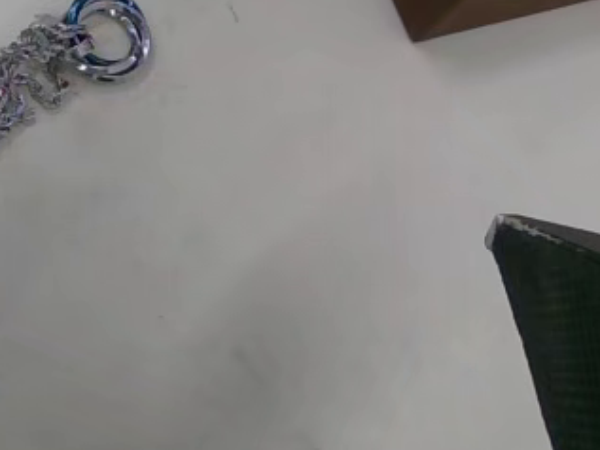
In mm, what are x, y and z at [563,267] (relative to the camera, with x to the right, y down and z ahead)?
(30, 5, 92)

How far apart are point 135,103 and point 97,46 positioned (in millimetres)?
16

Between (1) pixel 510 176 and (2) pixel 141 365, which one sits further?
(1) pixel 510 176

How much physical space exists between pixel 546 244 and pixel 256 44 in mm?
106

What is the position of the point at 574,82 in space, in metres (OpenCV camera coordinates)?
(0.074, -0.040, 0.214)

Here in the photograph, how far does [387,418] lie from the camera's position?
0.169 m

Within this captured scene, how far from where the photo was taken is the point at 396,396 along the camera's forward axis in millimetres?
171

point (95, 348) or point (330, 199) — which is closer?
point (95, 348)

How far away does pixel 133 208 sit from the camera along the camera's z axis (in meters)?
0.160

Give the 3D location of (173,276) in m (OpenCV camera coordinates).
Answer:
(-0.028, 0.011, 0.160)

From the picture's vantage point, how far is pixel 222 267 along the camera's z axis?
0.540ft

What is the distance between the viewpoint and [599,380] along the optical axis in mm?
86

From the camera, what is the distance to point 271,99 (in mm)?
180

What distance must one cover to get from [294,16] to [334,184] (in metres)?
0.045

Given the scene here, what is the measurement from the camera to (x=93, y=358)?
0.492ft

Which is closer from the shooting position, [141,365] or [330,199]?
[141,365]

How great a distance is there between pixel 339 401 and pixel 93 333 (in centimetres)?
5.5

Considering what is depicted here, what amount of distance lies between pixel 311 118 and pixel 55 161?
6.3cm

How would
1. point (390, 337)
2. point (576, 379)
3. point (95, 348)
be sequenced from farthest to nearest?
point (390, 337), point (95, 348), point (576, 379)

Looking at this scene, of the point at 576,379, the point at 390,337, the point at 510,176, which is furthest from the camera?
the point at 510,176

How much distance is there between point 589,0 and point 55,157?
16.0cm

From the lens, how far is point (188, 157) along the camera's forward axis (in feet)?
0.551

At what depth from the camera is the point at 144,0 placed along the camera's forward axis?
0.173m
